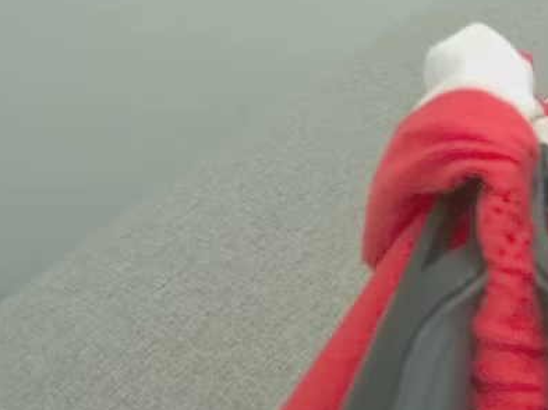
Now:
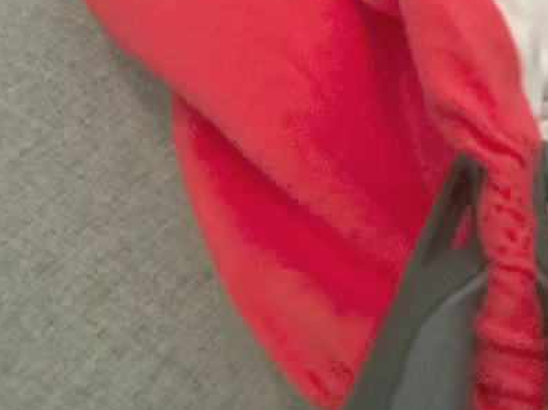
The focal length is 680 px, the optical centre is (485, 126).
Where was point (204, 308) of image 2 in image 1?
out of view
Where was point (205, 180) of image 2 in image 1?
out of view
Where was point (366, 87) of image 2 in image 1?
out of view
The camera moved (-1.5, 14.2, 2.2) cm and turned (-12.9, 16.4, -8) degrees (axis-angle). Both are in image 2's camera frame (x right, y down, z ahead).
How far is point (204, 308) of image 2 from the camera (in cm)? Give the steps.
In image 1: out of view, so can't triangulate
Depth by eye ≈ 14.4 cm
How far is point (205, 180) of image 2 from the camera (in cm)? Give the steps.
In image 1: out of view, so can't triangulate
Depth by eye ≈ 14.6 cm
